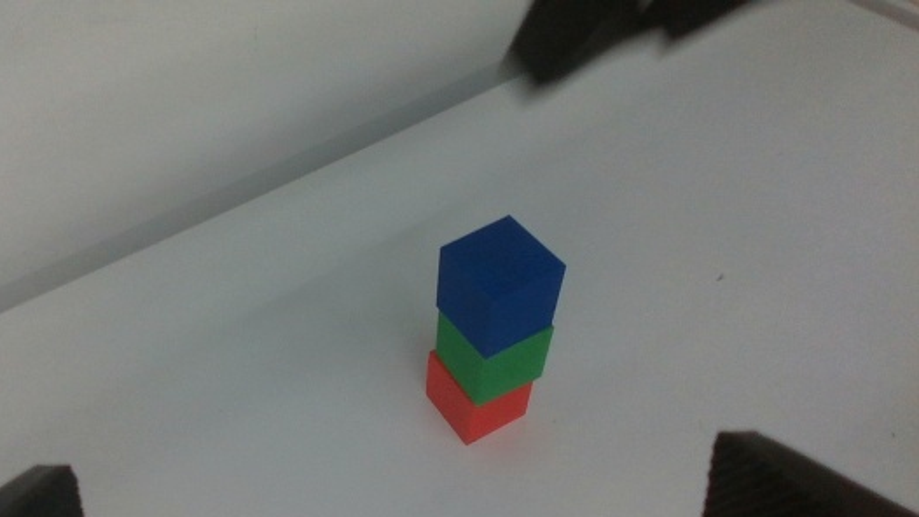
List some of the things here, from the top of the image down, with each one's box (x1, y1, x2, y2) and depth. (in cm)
1. blue cube: [437, 217, 566, 358]; 41.5 cm
2. green cube: [437, 313, 554, 405]; 46.5 cm
3. red cube: [426, 351, 533, 444]; 50.0 cm

